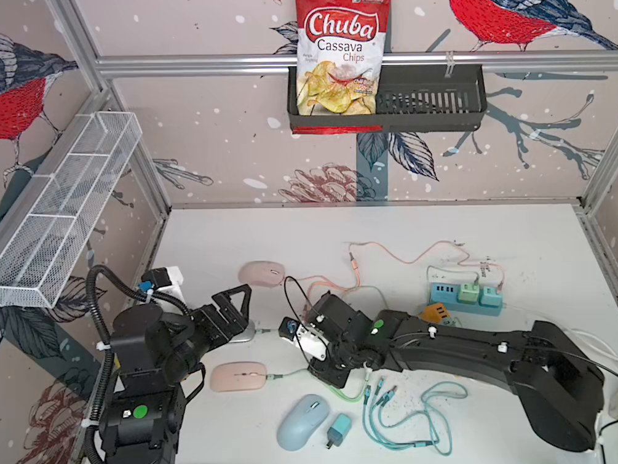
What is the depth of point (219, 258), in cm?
111.7
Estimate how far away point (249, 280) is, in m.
1.066
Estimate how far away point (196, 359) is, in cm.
62.5
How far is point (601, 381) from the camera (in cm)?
52.6
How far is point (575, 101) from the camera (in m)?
1.049
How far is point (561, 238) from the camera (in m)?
1.167
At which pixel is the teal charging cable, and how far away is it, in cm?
(416, 431), 85.1 cm
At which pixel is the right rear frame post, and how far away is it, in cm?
(609, 159), 114.3 cm
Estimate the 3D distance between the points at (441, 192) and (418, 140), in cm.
18.1
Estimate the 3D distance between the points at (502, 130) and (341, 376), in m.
0.730
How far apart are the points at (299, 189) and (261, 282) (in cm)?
31.7
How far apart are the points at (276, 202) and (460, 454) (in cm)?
79.3
